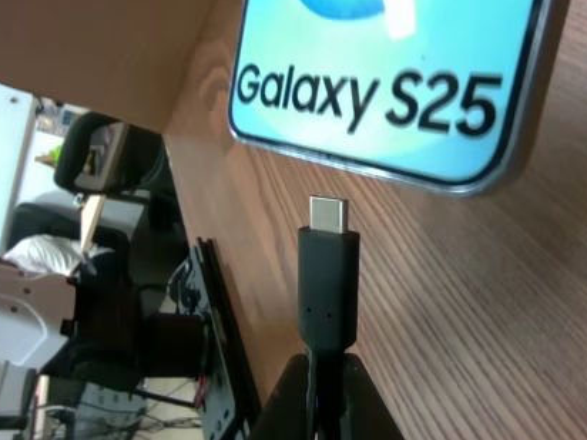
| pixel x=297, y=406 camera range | 0.070 m |
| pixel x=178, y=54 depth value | 0.808 m |
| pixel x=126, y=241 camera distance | 2.669 m |
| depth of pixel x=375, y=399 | 0.072 m |
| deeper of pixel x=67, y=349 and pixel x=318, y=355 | pixel x=67, y=349 |
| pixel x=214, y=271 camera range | 0.549 m |
